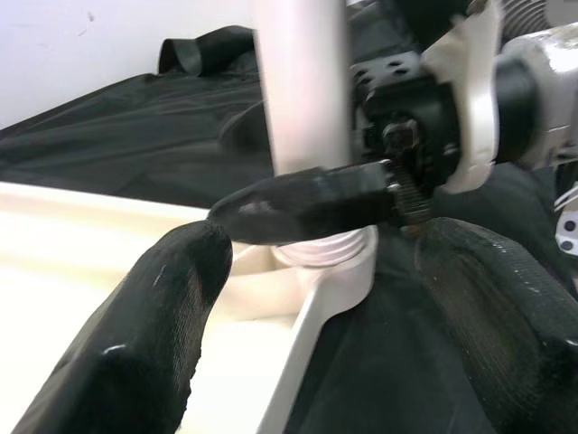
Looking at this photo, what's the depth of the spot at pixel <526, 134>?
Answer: 14.5 cm
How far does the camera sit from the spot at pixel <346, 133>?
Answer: 14.2 cm
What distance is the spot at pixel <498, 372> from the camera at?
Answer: 6.7 cm
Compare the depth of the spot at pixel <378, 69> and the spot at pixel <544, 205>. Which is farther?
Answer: the spot at pixel <544, 205>
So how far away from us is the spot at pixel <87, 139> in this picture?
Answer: 40.1 cm
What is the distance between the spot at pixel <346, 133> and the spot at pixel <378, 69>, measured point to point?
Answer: 3.6 cm
